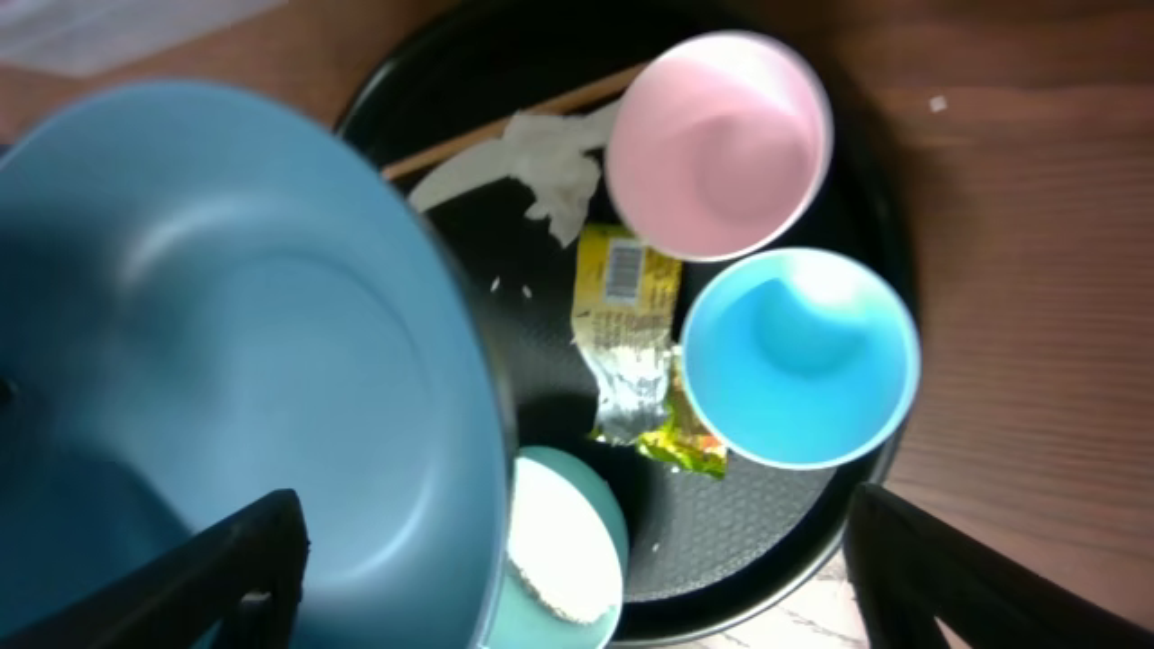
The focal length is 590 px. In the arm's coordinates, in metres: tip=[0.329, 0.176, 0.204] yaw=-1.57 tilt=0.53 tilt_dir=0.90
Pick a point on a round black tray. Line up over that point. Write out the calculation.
Round black tray: pixel (734, 538)
Spot straight below the gripper: (746, 359)
Offset right in the image ~ -0.007 m
Offset up in the image ~ -0.100 m
Image right, in the arm's axes = (cos(yaw), sin(yaw)) = (cos(-1.57), sin(-1.57)) = (0.001, -1.000)
Image up, in the arm's axes = (-sin(yaw), cos(yaw)) = (1.000, 0.001)
Move = offset right * image right + offset up * image up = -0.007 * (0.001, -1.000) + (-0.100) * (1.000, 0.001) = (-0.100, 0.007) m
Target = tip + move = (0.329, 0.176) + (-0.100, 0.007) = (0.229, 0.183) m
Distance to move = sqrt((-0.100)**2 + 0.007**2) = 0.100 m
Lined up before moving (within 0.02 m)? 0.100 >= 0.02, so no
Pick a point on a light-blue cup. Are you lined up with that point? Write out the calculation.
Light-blue cup: pixel (799, 336)
Spot straight below the gripper: (746, 359)
Offset right in the image ~ 0.020 m
Offset up in the image ~ 0.008 m
Image right, in the arm's axes = (cos(yaw), sin(yaw)) = (cos(-1.57), sin(-1.57)) = (0.001, -1.000)
Image up, in the arm's axes = (-sin(yaw), cos(yaw)) = (1.000, 0.001)
Move = offset right * image right + offset up * image up = 0.020 * (0.001, -1.000) + 0.008 * (1.000, 0.001) = (0.008, -0.020) m
Target = tip + move = (0.329, 0.176) + (0.008, -0.020) = (0.337, 0.156) m
Distance to move = sqrt(0.008**2 + (-0.020)**2) = 0.022 m
Lined up (within 0.02 m)? 0.022 >= 0.02, so no
